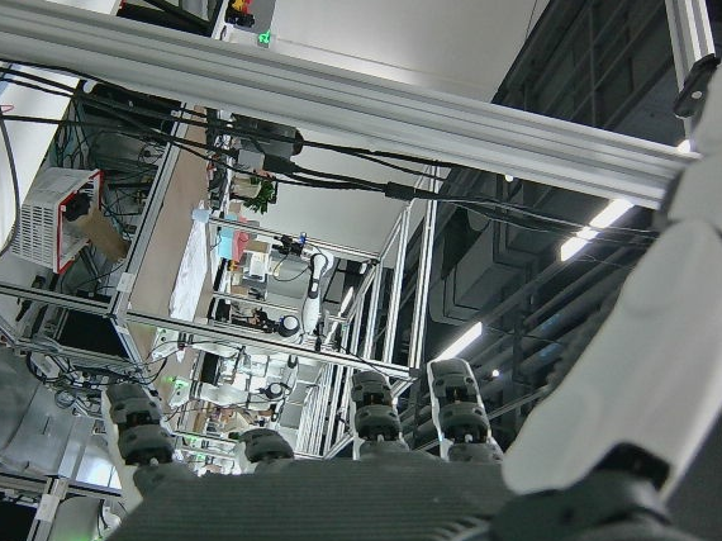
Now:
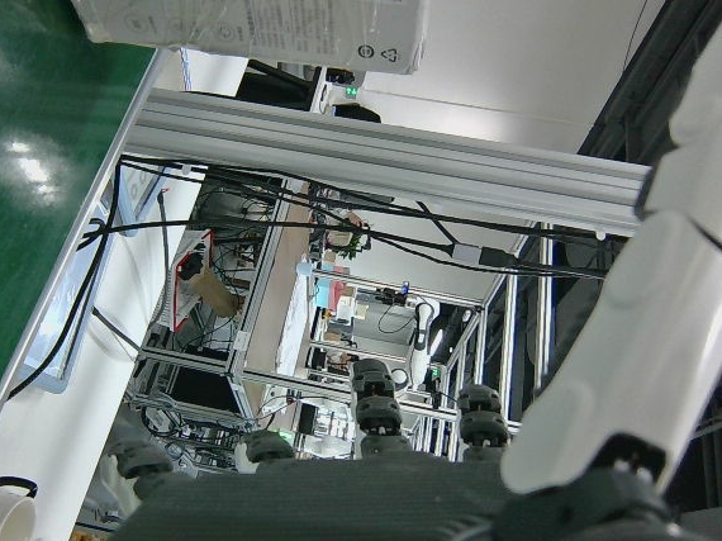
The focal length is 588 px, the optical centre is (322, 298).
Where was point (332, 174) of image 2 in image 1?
[121, 73]
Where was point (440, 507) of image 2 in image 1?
on the gripper
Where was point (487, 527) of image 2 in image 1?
on the gripper
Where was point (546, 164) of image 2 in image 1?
[324, 76]
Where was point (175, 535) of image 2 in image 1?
on the gripper
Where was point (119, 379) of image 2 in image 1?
out of view
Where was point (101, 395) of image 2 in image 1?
out of view
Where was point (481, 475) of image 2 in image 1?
on the gripper
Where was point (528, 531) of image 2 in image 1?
on the gripper
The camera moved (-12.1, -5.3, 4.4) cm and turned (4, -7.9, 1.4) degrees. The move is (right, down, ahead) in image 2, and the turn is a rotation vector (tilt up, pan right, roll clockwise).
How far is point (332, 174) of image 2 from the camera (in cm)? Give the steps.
In image 1: (121, 73)
Lens distortion: small
Corrected for the turn = (121, 73) rotated by (-4, 7.9, -1.4) degrees = (207, 130)
Parallax in x = 207 - 332 = -125 px
Pixels from centre = 207 - 322 = -115 px
Depth = (focal length · move right - pixels from centre · move ahead) / parallax = (588 · (-12.1) - (-115) · 4.4) / (-125) = (-7114.8 - (-506)) / (-125) = -6608.8 / (-125) = 52.9 cm
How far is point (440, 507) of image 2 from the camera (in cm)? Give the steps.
In image 1: it moves with the camera, so can't triangulate
Estimated depth ≈ 11.1 cm
